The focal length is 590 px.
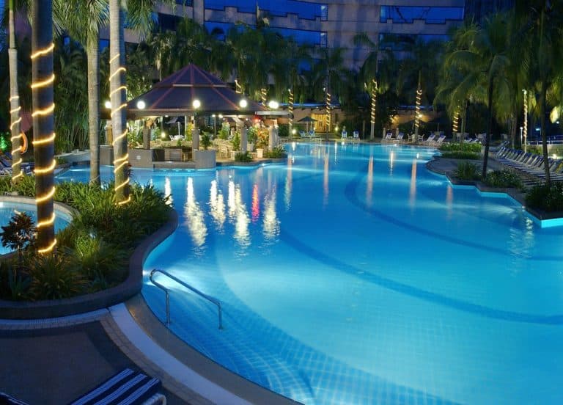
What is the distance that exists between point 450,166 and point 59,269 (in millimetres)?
22968

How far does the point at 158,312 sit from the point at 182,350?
1988 millimetres

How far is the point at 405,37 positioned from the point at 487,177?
43.9m

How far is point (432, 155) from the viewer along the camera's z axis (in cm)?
3619

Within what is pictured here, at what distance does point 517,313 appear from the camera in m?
8.05

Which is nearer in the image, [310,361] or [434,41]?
[310,361]

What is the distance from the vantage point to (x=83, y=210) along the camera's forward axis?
1143 cm

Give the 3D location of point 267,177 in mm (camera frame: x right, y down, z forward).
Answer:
(-546, -938, 22422)

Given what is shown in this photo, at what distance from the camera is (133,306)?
7.05 meters

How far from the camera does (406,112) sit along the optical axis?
5962 cm

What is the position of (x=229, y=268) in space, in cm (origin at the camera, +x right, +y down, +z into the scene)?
(-87, 112, 989)

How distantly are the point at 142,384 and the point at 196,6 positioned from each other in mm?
52468

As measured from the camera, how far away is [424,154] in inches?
1496

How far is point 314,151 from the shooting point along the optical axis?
38.5m

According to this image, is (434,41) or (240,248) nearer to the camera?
(240,248)

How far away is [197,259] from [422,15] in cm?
5709

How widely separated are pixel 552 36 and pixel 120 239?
40.9ft

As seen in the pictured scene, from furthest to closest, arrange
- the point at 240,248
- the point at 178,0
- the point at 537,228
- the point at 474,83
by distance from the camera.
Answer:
the point at 178,0, the point at 474,83, the point at 537,228, the point at 240,248

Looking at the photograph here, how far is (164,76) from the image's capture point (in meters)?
41.9

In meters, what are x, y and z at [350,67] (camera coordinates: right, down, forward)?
(7.28, -14.28, 62.34)

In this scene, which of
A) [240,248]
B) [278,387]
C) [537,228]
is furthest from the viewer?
[537,228]

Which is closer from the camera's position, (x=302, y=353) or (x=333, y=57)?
(x=302, y=353)

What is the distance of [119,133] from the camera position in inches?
474
